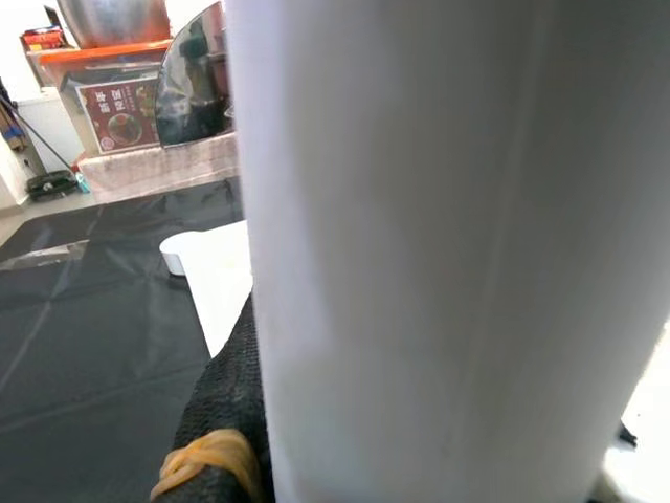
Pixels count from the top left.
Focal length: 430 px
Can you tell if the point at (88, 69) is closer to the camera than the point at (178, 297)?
No
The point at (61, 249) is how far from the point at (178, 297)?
Roughly 29.3 centimetres in a straight line.
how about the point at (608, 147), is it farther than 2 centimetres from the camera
Yes
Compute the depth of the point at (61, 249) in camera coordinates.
That's 64.3 centimetres.
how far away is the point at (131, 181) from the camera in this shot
Approximately 123.7 centimetres.
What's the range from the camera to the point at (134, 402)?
It's roughly 34.8 centimetres from the lens.
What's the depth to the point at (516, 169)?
Maybe 4.5 centimetres.
